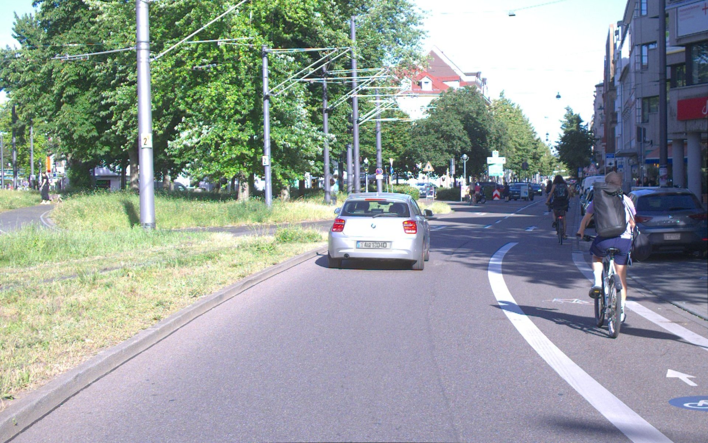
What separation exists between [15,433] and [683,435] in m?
4.17

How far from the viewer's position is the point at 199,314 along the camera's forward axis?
47.8 ft

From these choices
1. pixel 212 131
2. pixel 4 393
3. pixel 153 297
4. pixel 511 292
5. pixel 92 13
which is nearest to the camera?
pixel 4 393

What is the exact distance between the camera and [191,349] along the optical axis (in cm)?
1200

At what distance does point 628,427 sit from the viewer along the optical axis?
8393 mm

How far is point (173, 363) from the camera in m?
11.1

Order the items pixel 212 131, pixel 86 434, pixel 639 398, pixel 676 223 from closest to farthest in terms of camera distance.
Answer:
pixel 86 434
pixel 639 398
pixel 676 223
pixel 212 131

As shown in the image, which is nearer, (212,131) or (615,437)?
(615,437)

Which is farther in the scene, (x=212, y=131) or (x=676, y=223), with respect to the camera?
(x=212, y=131)

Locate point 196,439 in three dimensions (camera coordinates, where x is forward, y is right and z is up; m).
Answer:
(7.73, -0.95, -1.35)

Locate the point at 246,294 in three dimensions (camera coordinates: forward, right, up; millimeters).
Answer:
(17945, -1495, -1087)

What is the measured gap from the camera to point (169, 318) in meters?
13.6

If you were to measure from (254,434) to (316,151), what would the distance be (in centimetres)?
5057

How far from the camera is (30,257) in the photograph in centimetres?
2546

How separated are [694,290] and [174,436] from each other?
13.0m

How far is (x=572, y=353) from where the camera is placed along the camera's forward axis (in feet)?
40.0

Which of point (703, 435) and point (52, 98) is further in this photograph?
point (52, 98)

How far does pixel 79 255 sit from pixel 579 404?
18.8 metres

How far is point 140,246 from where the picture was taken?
3050 centimetres

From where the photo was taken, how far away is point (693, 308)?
54.9 feet

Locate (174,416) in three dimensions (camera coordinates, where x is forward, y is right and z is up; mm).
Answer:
(8499, -1194, -1330)

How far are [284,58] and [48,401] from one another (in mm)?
46497

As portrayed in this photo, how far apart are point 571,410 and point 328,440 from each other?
2.19 metres
